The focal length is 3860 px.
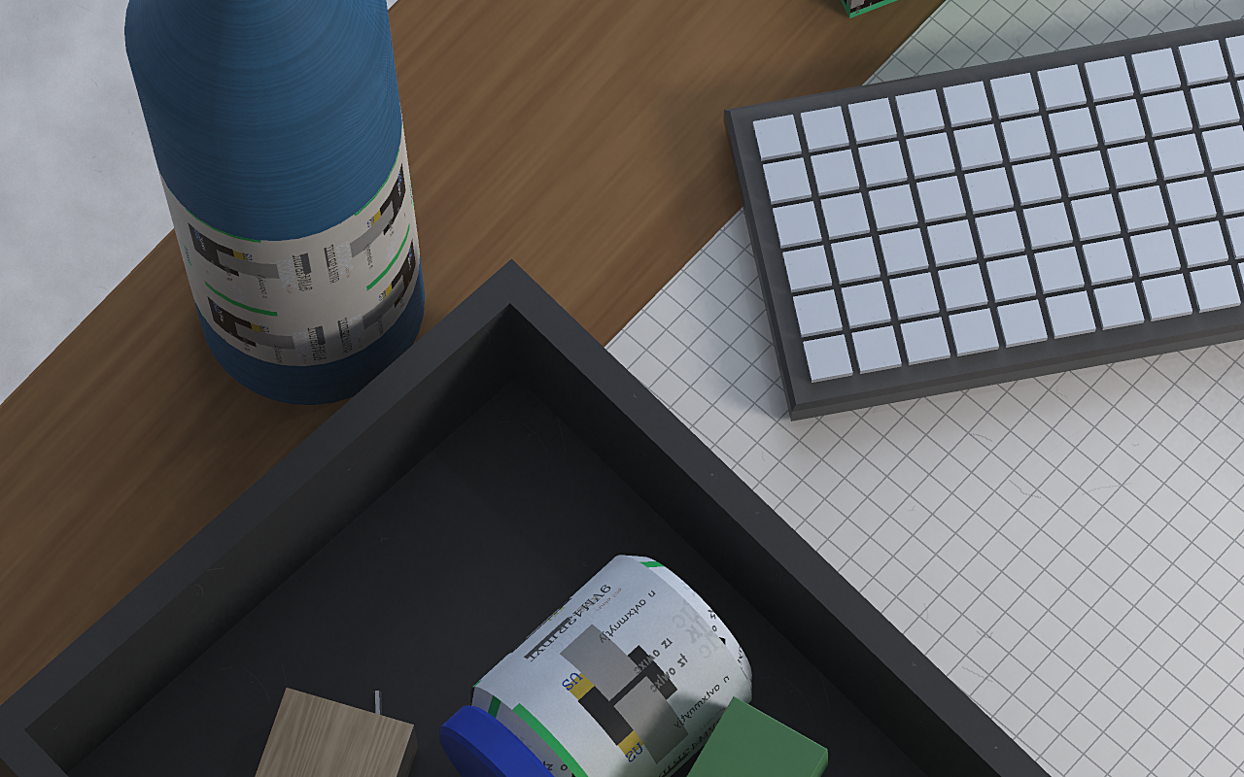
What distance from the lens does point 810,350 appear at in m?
1.47

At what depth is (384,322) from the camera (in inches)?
56.79

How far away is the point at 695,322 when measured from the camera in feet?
4.90

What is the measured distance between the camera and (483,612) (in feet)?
4.75

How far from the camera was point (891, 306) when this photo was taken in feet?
4.86

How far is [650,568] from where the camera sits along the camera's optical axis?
1383 millimetres

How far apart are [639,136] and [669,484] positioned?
0.17 metres

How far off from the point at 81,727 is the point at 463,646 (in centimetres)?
14.6

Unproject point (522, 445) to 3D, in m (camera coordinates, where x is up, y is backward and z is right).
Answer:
(-0.022, -1.472, -0.038)

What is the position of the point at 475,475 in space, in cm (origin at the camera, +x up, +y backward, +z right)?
(-3.3, -146.8, -5.6)

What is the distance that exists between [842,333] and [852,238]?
0.04 meters

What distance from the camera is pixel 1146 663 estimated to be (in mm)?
1442

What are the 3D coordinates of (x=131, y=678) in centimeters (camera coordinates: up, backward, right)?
(-10.5, -140.2, -17.8)

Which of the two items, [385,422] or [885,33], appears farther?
[885,33]

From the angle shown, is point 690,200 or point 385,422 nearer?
point 385,422

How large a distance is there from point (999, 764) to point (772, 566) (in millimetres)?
110

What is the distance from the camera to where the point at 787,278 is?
4.873 feet

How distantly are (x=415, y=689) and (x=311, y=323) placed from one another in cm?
14.3

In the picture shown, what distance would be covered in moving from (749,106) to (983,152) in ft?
0.31

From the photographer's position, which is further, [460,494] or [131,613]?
[460,494]

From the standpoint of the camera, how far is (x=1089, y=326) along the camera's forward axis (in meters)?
1.47
